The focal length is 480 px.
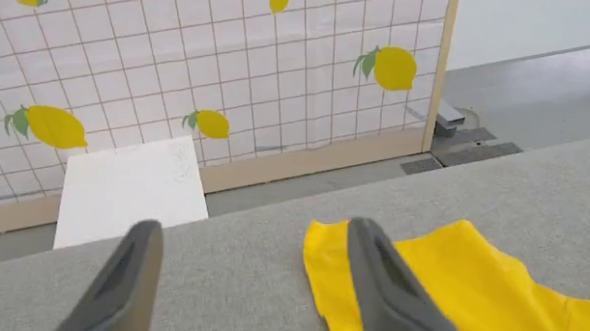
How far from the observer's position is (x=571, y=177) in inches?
14.77

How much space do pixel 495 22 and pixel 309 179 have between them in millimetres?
545

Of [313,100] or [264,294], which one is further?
[313,100]

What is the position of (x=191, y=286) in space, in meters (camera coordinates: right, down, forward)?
(-0.065, 0.077, 0.290)

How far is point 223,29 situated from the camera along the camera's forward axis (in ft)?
2.422

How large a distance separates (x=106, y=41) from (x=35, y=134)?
204 mm

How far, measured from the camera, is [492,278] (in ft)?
0.909

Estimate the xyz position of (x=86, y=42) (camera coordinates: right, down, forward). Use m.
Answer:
(-0.310, -0.185, 0.684)

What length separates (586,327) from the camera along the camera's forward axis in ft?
0.827

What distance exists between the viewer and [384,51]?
84.8cm

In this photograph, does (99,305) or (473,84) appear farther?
(473,84)

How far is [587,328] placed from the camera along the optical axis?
0.252m

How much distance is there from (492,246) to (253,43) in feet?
1.845

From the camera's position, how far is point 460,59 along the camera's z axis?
3.707 ft

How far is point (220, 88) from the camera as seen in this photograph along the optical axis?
2.598ft

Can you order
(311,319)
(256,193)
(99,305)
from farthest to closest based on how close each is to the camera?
(256,193) → (311,319) → (99,305)

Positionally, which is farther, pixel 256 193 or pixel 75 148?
pixel 256 193

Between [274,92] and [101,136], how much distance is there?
1.004ft

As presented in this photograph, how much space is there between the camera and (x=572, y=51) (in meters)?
1.223

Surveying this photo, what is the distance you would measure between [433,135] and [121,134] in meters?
0.653

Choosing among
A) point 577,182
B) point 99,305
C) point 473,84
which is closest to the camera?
point 99,305

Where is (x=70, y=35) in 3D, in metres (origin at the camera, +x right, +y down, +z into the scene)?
(-0.329, -0.193, 0.670)

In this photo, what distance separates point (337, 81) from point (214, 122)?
8.89 inches
